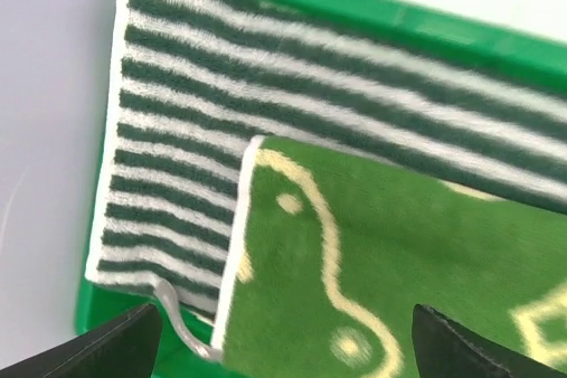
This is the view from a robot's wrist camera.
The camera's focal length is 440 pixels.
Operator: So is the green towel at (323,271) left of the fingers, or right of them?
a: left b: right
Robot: b
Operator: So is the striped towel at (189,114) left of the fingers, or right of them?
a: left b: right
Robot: a
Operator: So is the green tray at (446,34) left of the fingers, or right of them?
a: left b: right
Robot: b
